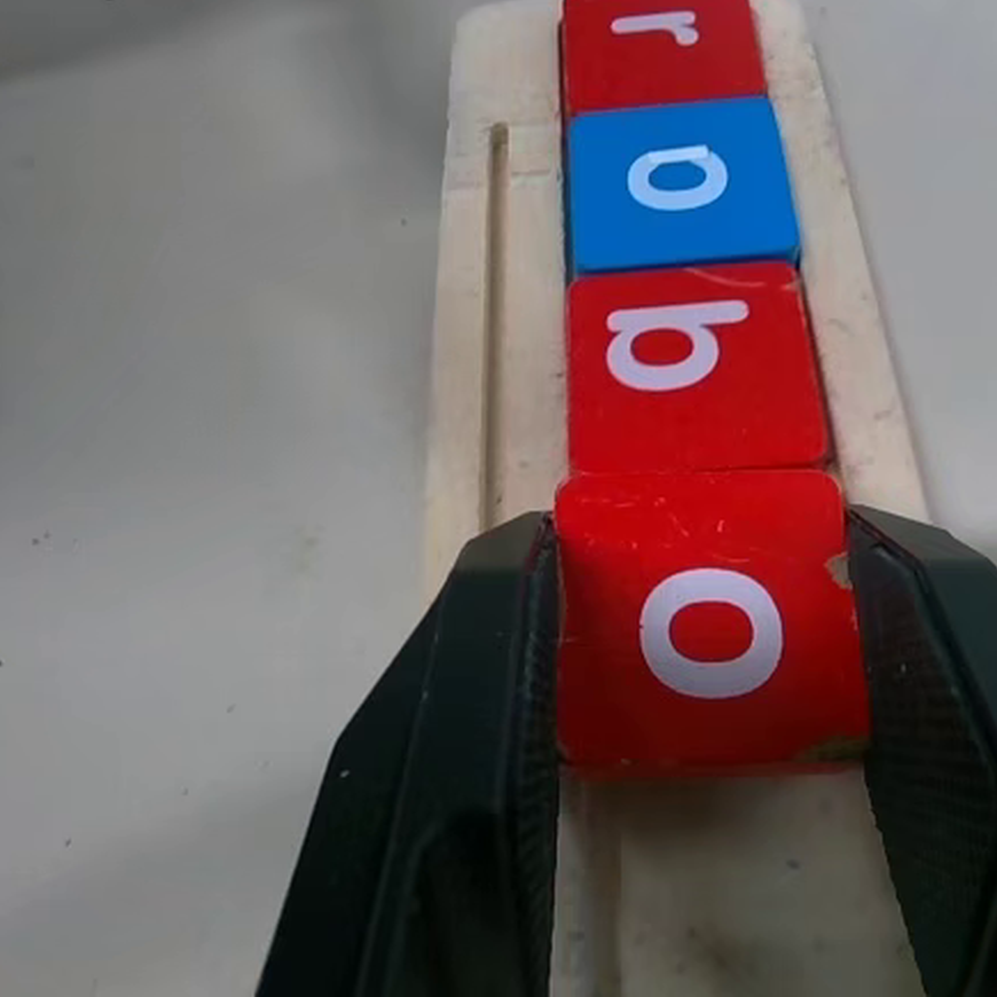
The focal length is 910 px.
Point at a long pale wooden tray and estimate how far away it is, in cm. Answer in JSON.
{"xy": [736, 888], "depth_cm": 9.3}
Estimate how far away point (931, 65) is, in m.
0.15
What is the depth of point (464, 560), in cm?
8.5
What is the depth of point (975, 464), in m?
0.12
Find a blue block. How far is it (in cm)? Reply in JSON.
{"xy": [674, 184], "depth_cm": 12.9}
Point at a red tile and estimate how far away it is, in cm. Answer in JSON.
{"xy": [663, 40], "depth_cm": 14.4}
